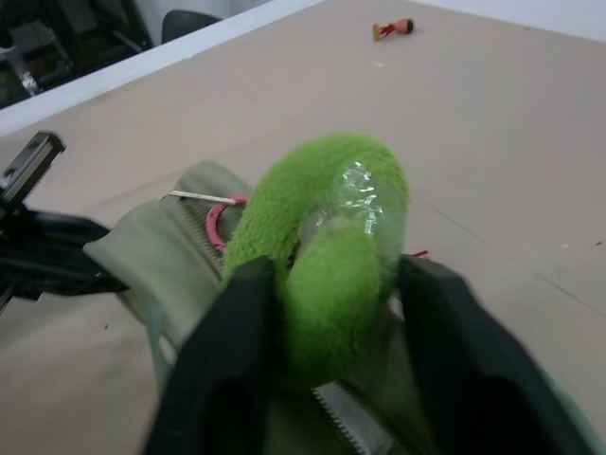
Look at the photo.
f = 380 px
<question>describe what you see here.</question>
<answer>a gripper's blurry dark fingers reach toward a fuzzy bright green item with some clear plastic on it, resting on an olive-colored fabric bag on a beige table, with another dark gripper at the left.</answer>
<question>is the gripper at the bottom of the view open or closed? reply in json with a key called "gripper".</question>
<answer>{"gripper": "open"}</answer>
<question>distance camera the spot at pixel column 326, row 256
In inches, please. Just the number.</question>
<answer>3.2</answer>
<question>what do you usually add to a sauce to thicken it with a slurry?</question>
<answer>cornstarch mixed with cold water</answer>
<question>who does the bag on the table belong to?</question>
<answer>i can't tell who owns the bag just from the photo.</answer>
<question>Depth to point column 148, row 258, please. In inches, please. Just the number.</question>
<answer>5.2</answer>
